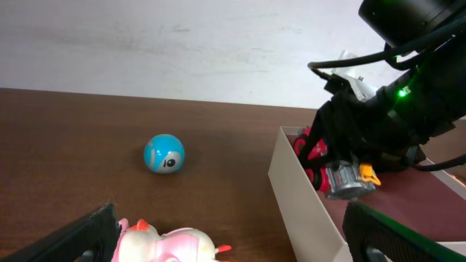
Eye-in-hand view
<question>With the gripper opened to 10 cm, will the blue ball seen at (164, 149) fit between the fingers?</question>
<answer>Yes</answer>
